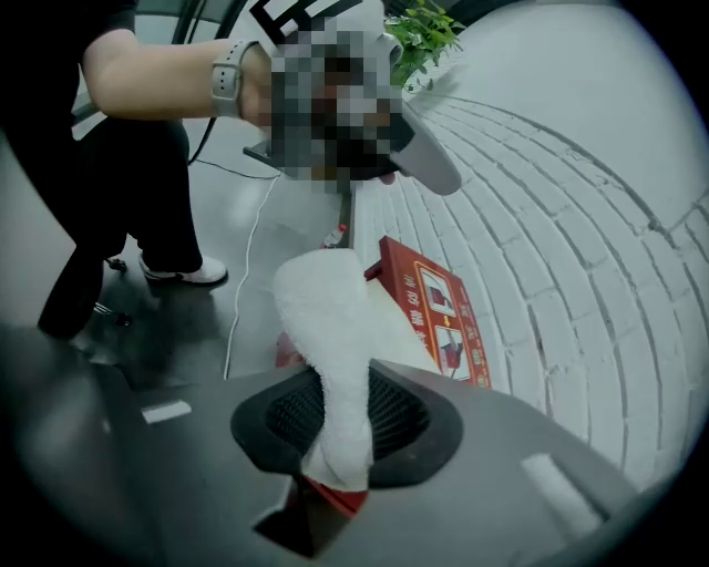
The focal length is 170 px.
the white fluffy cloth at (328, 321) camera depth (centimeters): 9
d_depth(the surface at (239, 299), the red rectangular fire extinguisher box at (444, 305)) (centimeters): 35
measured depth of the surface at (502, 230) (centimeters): 29
